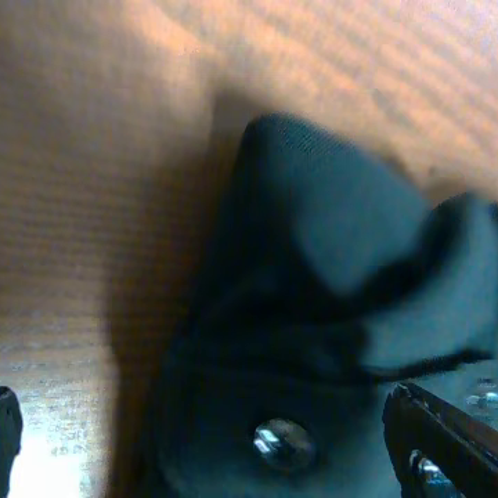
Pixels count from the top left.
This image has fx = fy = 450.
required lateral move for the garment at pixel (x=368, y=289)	Right.
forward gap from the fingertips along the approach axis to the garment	3.6 cm.
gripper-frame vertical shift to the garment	0.8 cm up.
